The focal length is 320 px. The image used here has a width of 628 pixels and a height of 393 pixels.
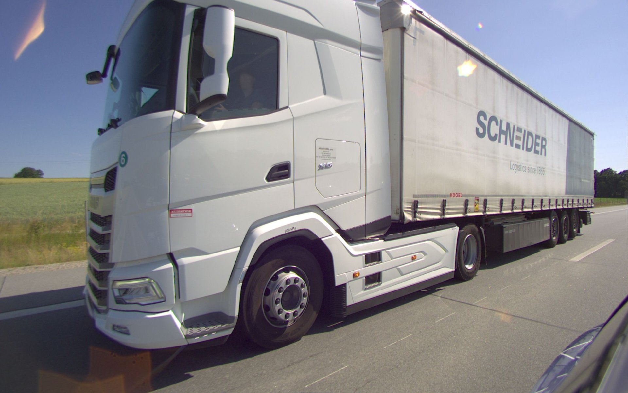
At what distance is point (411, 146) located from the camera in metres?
4.57

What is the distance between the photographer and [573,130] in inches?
417

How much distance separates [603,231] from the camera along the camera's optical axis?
13.1 metres

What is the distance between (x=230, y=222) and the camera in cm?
290

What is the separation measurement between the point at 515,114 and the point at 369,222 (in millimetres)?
5199

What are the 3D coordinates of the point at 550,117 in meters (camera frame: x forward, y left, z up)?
(8.81, -6.54, 1.96)

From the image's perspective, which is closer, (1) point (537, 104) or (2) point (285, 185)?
(2) point (285, 185)

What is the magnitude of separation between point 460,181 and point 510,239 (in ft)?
9.30

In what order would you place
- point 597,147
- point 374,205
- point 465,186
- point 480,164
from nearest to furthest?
point 374,205, point 465,186, point 480,164, point 597,147

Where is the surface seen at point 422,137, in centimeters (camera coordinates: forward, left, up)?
(461, -160, 76)

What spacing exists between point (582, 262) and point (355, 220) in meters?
6.61

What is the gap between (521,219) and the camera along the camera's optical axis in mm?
8231

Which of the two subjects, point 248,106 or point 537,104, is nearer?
point 248,106

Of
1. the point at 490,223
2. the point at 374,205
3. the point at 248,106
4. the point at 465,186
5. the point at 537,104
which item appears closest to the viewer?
the point at 248,106

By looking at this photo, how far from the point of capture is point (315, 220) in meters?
3.41

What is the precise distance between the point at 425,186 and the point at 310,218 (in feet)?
6.90

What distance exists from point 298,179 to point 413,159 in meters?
2.08

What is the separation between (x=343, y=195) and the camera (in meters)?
3.67

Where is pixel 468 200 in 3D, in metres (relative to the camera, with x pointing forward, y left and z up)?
(5.58, -2.73, -0.13)

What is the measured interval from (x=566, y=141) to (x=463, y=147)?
7030mm

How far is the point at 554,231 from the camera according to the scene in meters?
9.32

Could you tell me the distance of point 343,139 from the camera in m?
3.68

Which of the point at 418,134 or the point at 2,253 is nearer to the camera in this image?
the point at 418,134
